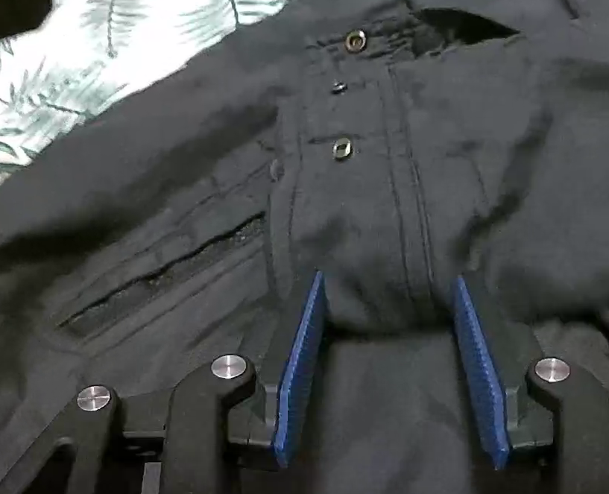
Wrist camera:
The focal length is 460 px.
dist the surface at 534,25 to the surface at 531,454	19.6 centimeters
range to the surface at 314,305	11.0 centimeters
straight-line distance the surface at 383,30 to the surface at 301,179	9.9 centimeters
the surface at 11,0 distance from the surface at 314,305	12.4 centimeters
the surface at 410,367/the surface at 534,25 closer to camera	the surface at 410,367
